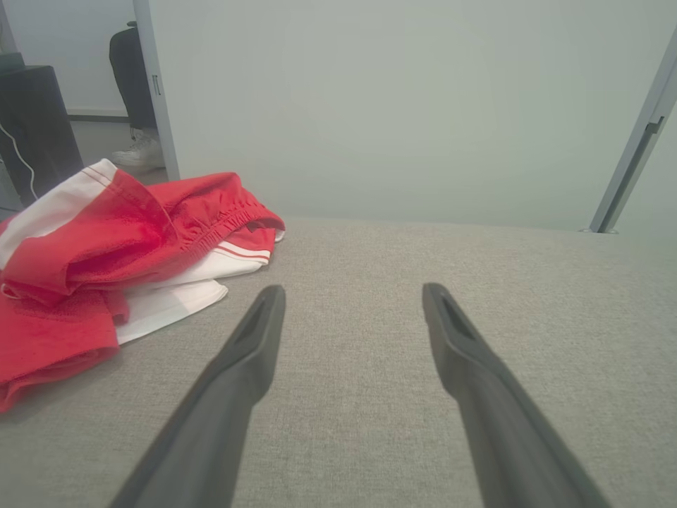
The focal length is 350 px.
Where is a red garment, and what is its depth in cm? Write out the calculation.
Location: (110, 235)
Edge pixels: (43, 196), (121, 321)
Apparent span = sqrt((121 - 43)^2 + (321 - 196)^2) = 147 px
Actual span ≈ 10.0 cm
Distance = focal length * actual span / apparent span = 350 * 10.0 / 147 = 23.8 cm
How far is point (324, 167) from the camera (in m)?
0.74
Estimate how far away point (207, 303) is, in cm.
30.0
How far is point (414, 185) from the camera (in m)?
0.77
